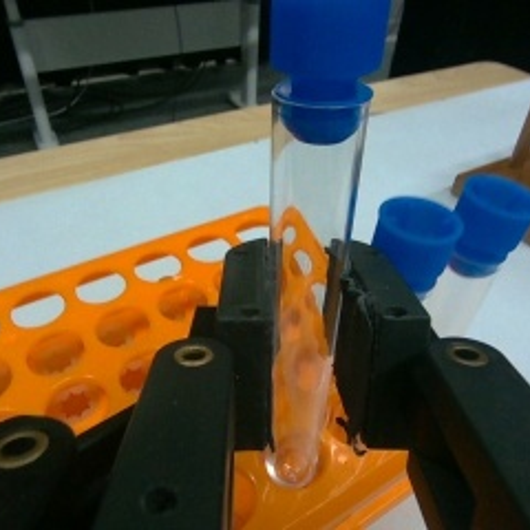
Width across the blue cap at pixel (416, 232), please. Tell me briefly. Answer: I'd say 1.5 centimetres.
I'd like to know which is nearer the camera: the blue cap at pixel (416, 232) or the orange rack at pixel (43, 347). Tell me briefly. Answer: Pretty sure it's the blue cap.
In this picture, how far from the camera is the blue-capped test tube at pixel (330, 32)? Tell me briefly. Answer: Depth: 5.4 centimetres.
